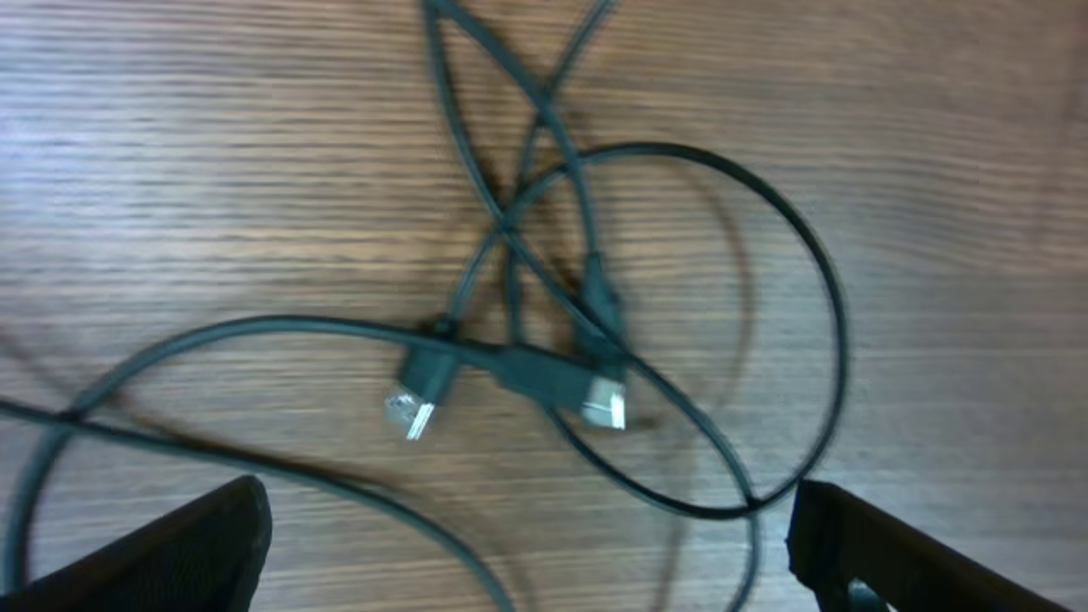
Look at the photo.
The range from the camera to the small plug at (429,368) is 6in.
